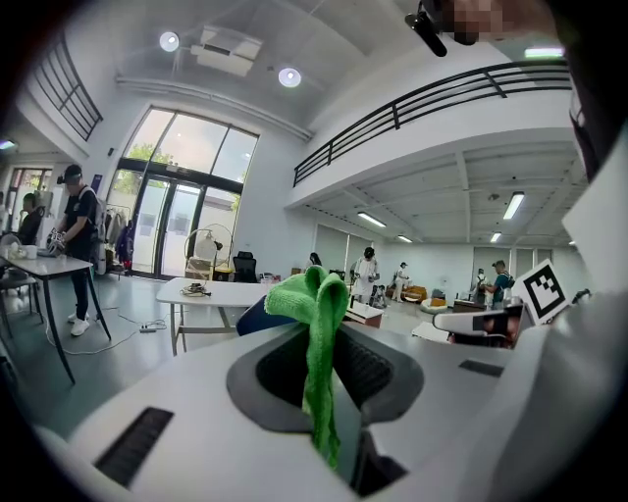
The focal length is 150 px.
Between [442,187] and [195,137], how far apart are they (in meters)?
5.607

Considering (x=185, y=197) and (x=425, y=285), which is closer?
(x=185, y=197)

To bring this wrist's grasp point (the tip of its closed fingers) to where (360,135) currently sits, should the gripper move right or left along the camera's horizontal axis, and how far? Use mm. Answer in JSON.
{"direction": "right", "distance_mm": 768}

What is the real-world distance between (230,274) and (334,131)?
159.84 inches

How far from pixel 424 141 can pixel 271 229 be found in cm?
355.4

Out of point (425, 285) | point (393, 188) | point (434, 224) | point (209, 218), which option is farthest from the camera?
point (425, 285)

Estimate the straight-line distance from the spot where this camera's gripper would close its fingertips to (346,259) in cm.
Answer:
558.9

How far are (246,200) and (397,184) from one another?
11.039 ft

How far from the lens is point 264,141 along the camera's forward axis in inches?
137.11

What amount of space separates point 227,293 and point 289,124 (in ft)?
14.846

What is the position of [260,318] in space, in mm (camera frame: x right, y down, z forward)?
(-296, 355, 719)

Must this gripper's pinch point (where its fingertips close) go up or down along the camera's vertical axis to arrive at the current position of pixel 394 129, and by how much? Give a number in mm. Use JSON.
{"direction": "up", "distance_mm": 1808}

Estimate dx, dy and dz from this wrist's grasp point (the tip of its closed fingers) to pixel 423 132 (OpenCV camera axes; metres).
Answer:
(1.190, -1.387, 1.077)

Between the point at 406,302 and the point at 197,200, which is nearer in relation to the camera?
the point at 197,200

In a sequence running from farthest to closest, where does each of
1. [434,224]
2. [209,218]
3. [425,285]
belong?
[425,285] > [434,224] > [209,218]

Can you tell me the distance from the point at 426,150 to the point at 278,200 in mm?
3457

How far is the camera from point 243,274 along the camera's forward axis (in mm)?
2791

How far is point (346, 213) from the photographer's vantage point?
4271 millimetres

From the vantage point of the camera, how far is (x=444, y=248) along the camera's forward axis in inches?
183.09

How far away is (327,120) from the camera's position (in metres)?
3.223

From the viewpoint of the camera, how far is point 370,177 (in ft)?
7.848

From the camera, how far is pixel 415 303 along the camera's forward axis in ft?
16.658

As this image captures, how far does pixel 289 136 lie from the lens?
3.870 meters

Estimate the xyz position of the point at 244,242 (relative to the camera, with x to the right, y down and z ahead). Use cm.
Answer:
(-173.9, -20.7, 339.3)

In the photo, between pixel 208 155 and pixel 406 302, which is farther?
pixel 406 302

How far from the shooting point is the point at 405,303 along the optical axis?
199.62 inches

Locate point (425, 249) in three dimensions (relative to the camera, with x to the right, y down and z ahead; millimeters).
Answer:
(4315, -65, 5146)
